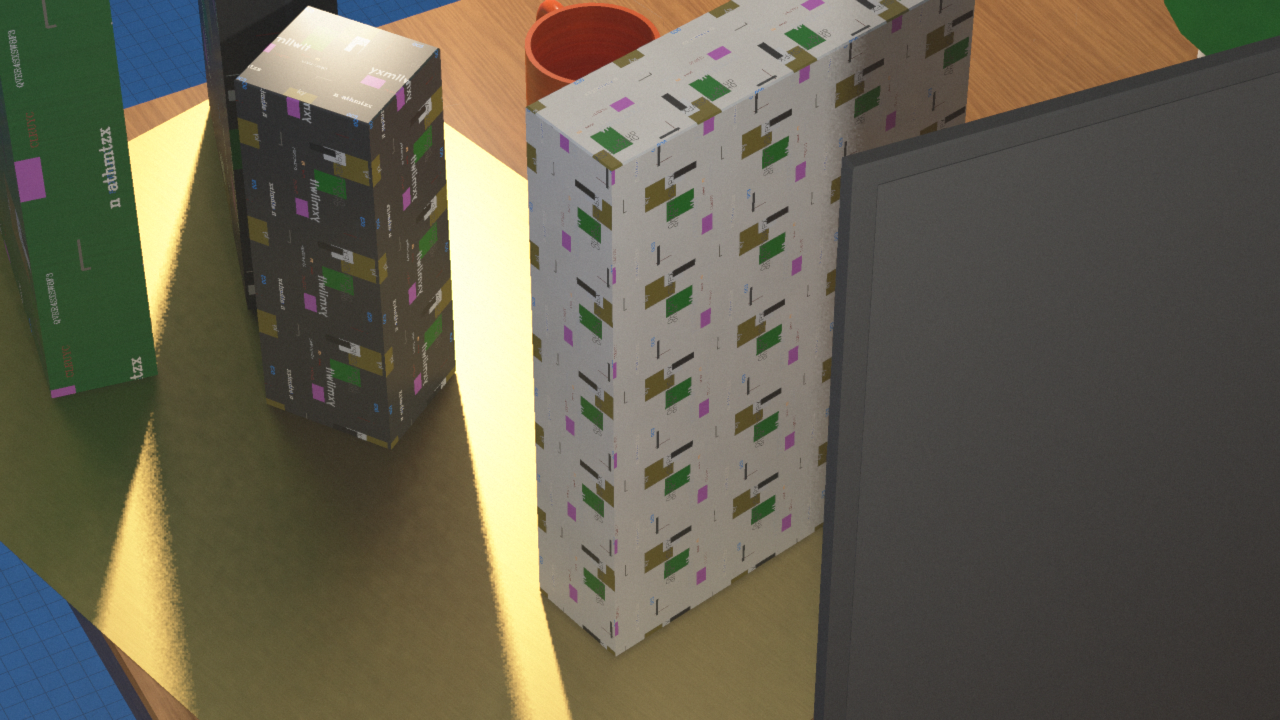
The box at x=705, y=288 is how far from the camera? No need to be exact.
=> 1.5m.
Find the real distance, not the image one, between the box at x=705, y=288 and the spot at x=713, y=654. No need to be exact.
=> 0.2m.
Depth-wise, which is further back, the spot at x=41, y=337 or the spot at x=1134, y=492?
=> The spot at x=41, y=337.
Need depth of the spot at x=436, y=0 from the camera. No need to be exact.
=> 3.1m.
I want the depth gap: how far behind the spot at x=1251, y=357 is the spot at x=713, y=654? No need to be exact.
=> 0.4m.
Is the separation between the spot at x=423, y=335 and the camera under 0.9m? Return a boolean.
=> False
How far away from the viewer does the spot at x=1097, y=244 sit? No need to be exact.
=> 1.1m.
